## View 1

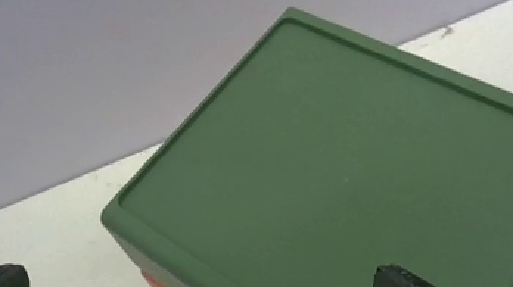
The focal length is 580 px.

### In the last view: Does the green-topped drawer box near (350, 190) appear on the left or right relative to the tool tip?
Right

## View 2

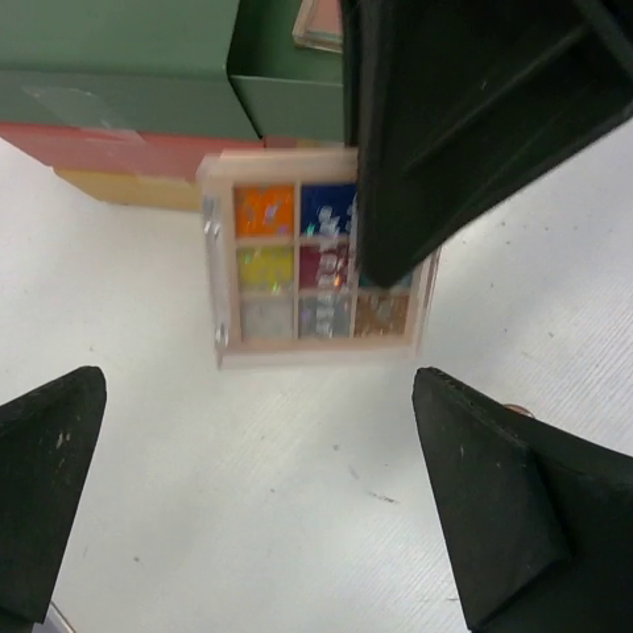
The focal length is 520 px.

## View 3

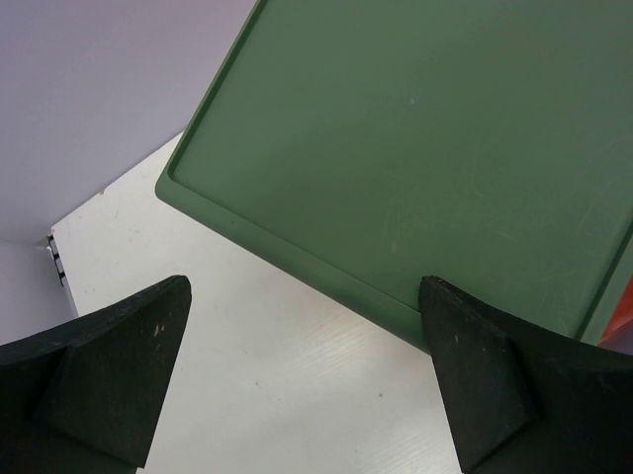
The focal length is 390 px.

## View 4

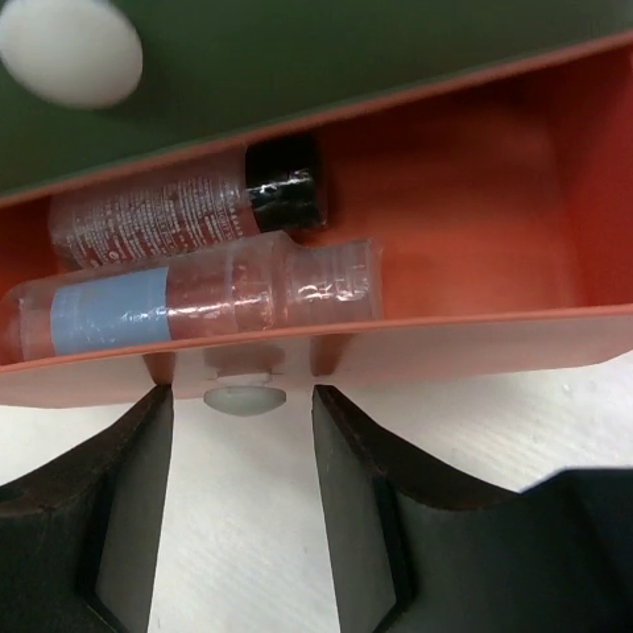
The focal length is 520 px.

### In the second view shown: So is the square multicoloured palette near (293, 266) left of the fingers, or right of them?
Right

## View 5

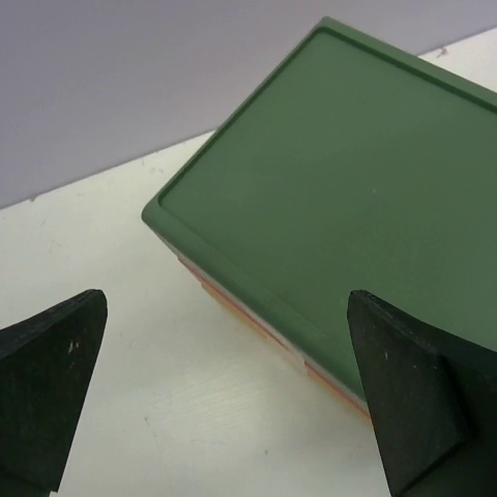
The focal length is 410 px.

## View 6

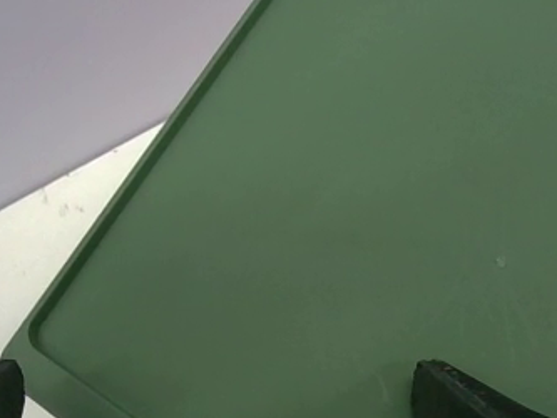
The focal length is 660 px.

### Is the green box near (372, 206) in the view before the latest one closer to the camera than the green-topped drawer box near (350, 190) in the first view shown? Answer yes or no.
Yes

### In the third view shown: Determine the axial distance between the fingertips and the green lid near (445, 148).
About 2.0 inches

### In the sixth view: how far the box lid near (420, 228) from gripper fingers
About 2.5 inches

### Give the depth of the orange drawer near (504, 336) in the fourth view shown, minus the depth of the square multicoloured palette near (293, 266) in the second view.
-2.2 inches

